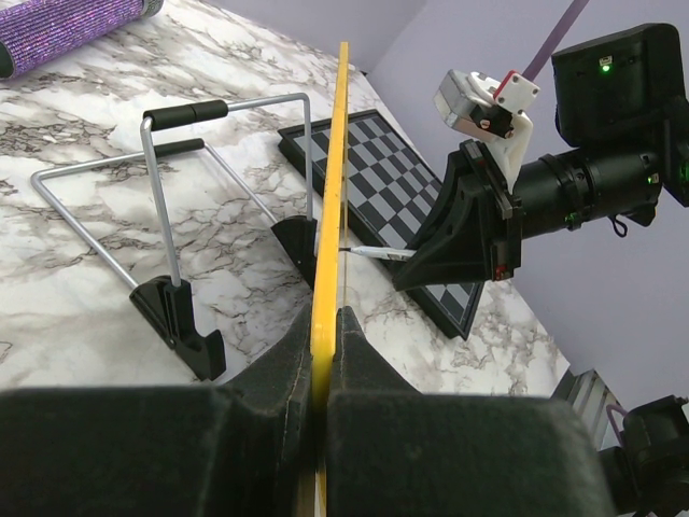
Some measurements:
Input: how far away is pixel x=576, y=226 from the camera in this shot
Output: 31.3 centimeters
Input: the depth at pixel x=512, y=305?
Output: 68.4 centimeters
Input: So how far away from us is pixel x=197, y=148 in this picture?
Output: 38.4 centimeters
